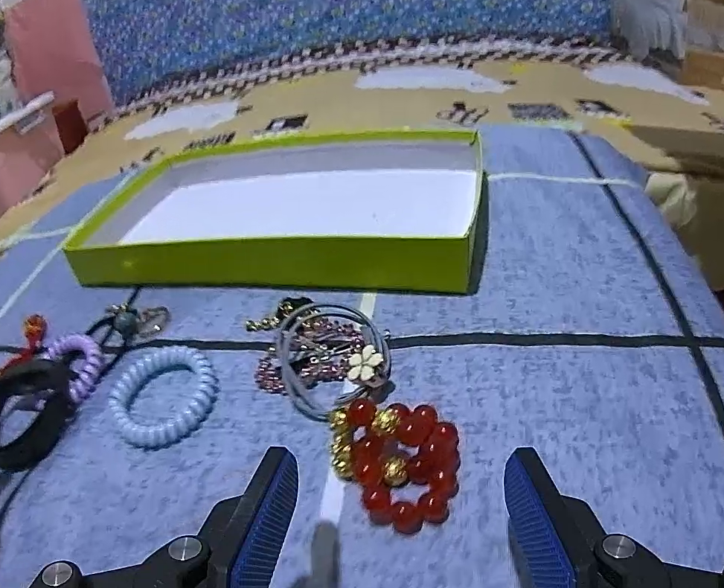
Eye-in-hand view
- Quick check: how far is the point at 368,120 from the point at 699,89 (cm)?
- It's about 85.4 cm.
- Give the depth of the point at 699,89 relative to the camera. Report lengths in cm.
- That's 82.2 cm.
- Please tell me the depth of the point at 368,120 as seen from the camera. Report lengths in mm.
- The camera is 693 mm from the point at 368,120.
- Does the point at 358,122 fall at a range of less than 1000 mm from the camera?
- yes
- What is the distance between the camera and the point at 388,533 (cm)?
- Maybe 13.2 cm.
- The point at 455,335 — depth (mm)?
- Approximately 199 mm.
